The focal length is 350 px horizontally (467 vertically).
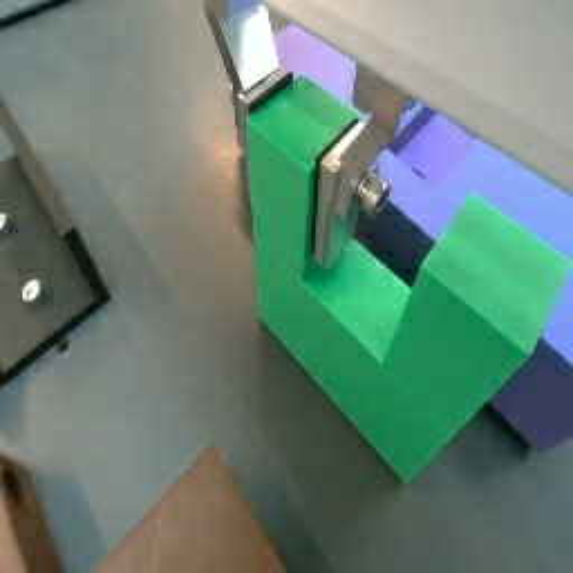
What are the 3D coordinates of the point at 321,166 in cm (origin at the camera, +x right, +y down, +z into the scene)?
(1.3, -2.9, 11.4)

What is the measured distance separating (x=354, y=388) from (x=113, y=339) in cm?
13.2

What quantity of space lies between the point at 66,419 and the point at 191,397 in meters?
0.062

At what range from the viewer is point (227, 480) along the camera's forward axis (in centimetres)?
13.6

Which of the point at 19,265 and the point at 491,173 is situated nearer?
the point at 491,173

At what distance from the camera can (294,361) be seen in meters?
0.191

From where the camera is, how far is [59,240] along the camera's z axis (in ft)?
0.698

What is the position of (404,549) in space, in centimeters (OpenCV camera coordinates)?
(5.6, 8.9, 15.5)

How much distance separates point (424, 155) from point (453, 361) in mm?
140

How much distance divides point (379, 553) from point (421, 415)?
5.8 cm

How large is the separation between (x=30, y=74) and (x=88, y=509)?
278mm

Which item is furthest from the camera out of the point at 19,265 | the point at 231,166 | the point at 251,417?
the point at 231,166

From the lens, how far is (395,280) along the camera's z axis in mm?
151

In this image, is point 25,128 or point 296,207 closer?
point 296,207

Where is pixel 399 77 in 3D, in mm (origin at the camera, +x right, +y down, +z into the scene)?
(25, -33, 73)

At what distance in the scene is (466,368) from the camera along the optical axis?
104mm

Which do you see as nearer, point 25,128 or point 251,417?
point 251,417

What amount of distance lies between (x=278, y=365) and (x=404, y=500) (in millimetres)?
78

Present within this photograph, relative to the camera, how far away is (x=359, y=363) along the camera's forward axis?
5.83 inches

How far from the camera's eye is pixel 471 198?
0.109 m

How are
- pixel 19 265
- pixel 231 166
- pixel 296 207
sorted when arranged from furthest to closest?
pixel 231 166, pixel 19 265, pixel 296 207

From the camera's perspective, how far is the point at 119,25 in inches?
12.91

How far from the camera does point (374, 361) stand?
5.44 inches
